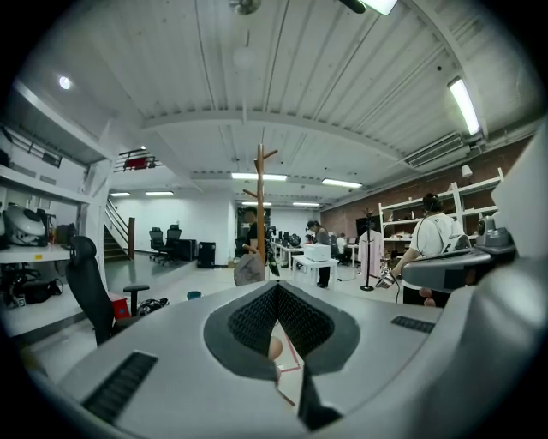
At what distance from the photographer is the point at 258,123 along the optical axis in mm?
1447

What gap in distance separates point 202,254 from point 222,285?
1811mm

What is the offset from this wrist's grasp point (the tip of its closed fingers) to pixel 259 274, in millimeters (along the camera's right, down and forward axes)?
(-77, 188, 414)

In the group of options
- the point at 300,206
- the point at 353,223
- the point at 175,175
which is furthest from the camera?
the point at 300,206

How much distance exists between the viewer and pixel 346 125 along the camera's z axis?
1.604 metres

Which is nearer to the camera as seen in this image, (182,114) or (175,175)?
(182,114)

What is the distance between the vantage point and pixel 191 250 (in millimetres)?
3569

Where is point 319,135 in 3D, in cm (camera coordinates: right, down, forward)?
(63.6, -121.1, 164.2)

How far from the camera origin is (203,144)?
6.683ft

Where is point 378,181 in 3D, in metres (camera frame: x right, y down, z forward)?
(3.299, -1.194, 3.471)

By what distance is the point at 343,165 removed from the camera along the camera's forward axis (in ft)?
9.080

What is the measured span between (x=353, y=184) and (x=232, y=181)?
11.069 ft

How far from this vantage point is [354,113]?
135.0cm

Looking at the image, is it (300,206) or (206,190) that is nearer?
(206,190)

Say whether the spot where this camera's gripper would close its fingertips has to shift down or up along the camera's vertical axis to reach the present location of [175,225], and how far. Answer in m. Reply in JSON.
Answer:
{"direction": "down", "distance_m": 0.156}

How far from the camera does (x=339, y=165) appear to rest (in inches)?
111.45

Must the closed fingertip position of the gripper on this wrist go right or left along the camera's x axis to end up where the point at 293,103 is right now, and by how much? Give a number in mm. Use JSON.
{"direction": "right", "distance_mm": 212}

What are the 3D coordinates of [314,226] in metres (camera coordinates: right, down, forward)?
(0.808, 0.180, 2.639)

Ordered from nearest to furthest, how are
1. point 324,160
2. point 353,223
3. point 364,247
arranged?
point 364,247 < point 324,160 < point 353,223

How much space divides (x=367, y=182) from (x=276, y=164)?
3056mm

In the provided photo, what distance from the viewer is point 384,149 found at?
179.5 cm

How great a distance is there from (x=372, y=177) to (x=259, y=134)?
3.380m

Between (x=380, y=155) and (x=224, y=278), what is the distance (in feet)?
15.522

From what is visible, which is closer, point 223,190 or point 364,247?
point 364,247

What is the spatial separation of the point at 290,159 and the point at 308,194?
96.55 inches

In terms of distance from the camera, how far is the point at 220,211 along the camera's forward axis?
4189 millimetres

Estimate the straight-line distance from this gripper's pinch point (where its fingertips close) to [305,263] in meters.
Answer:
2.029
